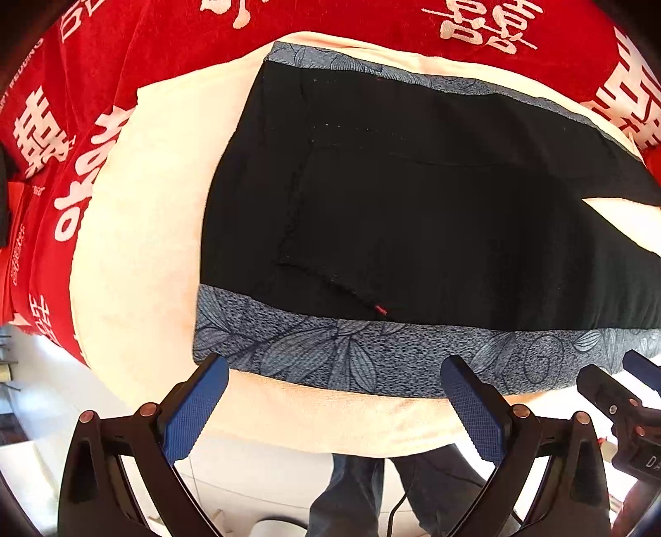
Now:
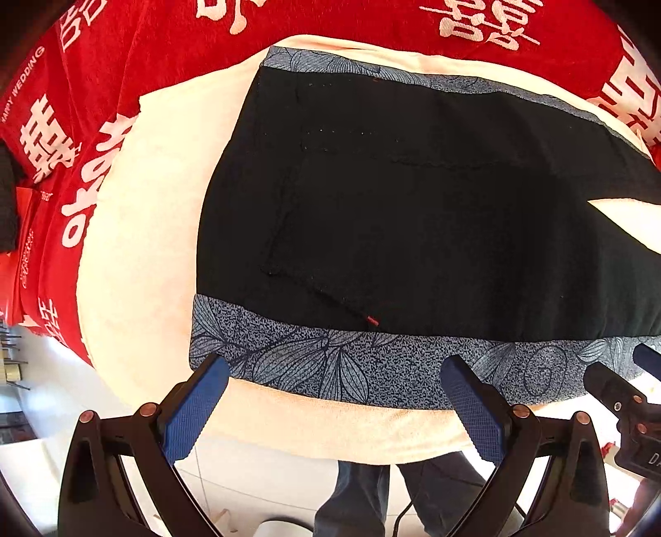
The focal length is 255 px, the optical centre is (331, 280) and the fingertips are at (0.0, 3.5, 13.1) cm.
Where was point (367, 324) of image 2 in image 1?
[376, 314]
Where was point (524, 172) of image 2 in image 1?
[522, 172]
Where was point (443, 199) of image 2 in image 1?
[447, 197]
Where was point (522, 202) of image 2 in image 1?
[520, 201]
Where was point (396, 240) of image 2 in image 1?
[403, 234]
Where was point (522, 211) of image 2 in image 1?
[521, 209]
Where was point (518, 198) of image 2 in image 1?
[517, 196]
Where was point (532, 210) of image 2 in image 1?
[530, 209]
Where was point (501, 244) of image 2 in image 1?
[502, 240]
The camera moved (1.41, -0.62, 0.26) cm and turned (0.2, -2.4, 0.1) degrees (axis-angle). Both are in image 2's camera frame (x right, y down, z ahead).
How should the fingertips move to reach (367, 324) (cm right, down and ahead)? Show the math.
In image 1: (376, 314)
Lens distortion: small
Without the rotation = (376, 314) rotated by (-0.2, 2.4, -0.1) degrees = (387, 315)
Parallax in x = 387 - 367 = 20 px
Pixels from centre = 387 - 331 = 56 px
Depth = (focal length × move right - pixels from centre × move ahead) / parallax = (255 × 1.41 - 56 × 0.26) / 20 = (359.55 - 14.56) / 20 = 344.99 / 20 = 17.2 cm
Right of the camera ≈ 2.5 cm
Down from the camera ≈ 3.1 cm
Offset = (right, down, depth) - fingertips = (2.5, 3.1, 17.2) - (0.0, 3.5, 13.1) = (2.5, -0.4, 4.1) cm
Between the fingers? no
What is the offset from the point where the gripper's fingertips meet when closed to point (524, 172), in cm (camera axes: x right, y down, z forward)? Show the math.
In image 1: (522, 172)
Lens distortion: too large to triangulate
Estimated depth ≈ 18.1 cm
Right of the camera ≈ 19.1 cm
Down from the camera ≈ -10.7 cm
Offset = (right, down, depth) - fingertips = (19.1, -10.7, 18.1) - (0.0, 3.5, 13.1) = (19.1, -14.2, 5.0) cm
Between the fingers? no
